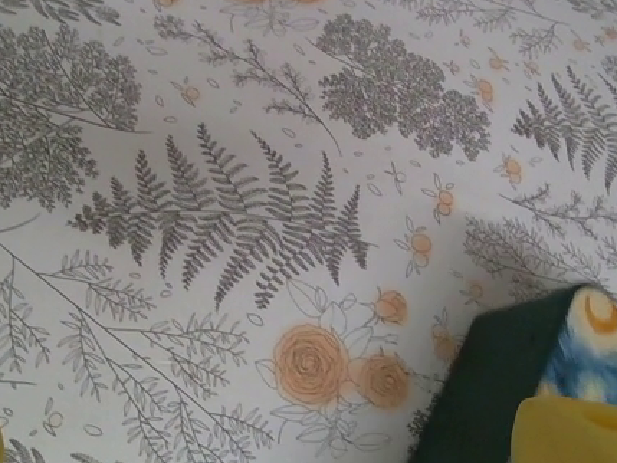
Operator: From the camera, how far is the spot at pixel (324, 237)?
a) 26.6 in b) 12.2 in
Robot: b
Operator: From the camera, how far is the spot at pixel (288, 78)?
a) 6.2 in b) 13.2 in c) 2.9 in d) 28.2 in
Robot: b
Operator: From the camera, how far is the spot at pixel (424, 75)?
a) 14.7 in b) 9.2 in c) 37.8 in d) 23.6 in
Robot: a
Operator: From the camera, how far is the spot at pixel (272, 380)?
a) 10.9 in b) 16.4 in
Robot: a
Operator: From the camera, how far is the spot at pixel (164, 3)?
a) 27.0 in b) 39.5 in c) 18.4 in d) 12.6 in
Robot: d
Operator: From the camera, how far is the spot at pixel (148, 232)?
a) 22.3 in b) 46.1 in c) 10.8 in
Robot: c
